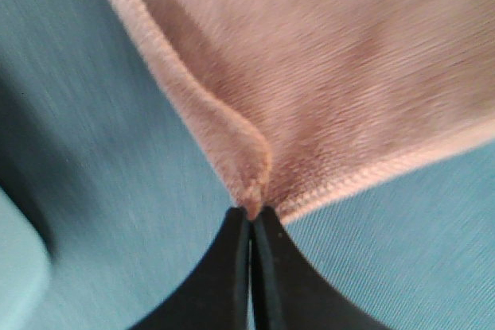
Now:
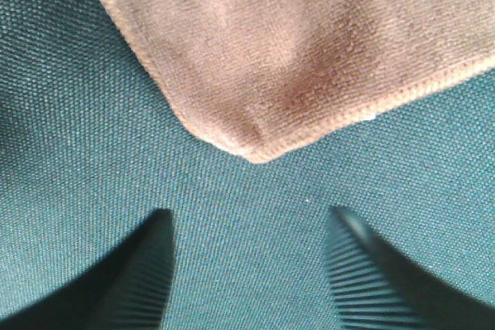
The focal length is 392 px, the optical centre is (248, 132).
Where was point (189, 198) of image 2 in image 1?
hidden
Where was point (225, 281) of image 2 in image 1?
hidden
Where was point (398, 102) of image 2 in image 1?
[392, 176]
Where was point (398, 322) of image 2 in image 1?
on the gripper
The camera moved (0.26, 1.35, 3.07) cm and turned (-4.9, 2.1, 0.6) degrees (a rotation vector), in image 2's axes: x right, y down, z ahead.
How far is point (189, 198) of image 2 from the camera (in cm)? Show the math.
In image 1: hidden, so can't triangulate
Depth by eye ≈ 18.2 cm
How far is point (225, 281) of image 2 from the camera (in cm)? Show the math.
In image 1: hidden, so can't triangulate
Depth by eye ≈ 21.5 cm
